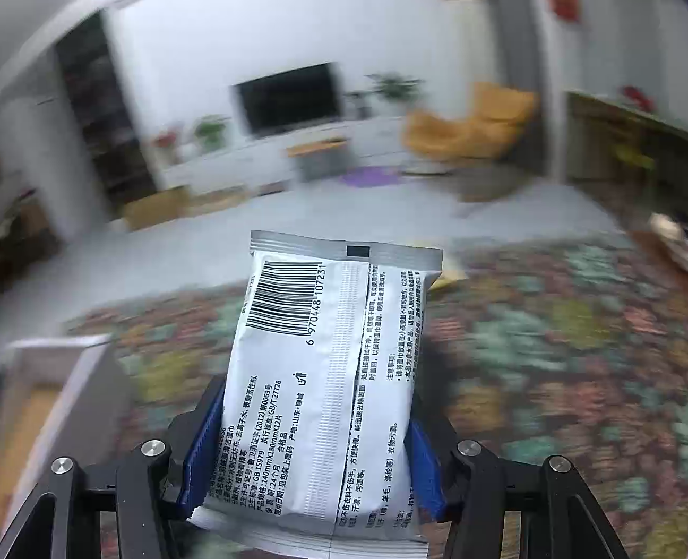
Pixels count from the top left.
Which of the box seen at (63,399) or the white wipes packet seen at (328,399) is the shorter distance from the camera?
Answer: the white wipes packet
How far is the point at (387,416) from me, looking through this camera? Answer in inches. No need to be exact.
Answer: around 3 in
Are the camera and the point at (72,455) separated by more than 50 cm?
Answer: no
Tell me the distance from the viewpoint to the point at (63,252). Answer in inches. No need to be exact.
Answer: around 109 in
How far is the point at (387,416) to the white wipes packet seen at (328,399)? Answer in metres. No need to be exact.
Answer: around 0.02 m
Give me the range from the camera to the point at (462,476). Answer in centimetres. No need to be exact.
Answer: around 7 cm
